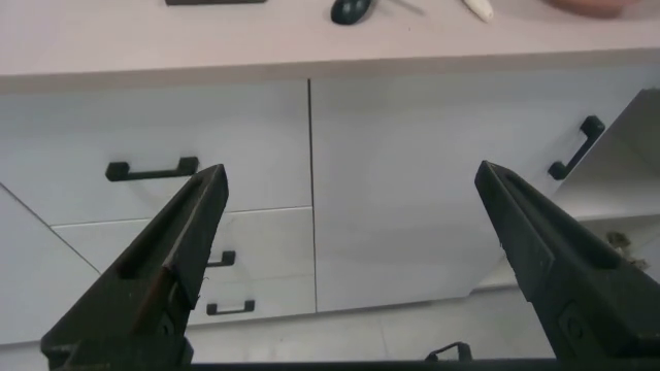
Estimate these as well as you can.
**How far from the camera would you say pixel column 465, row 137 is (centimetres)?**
Around 41.9 cm.

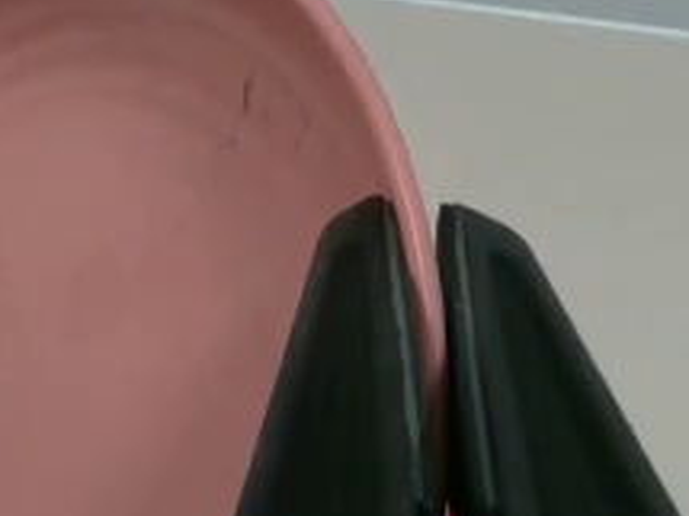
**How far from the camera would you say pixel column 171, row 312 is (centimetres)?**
Around 15.5 cm.

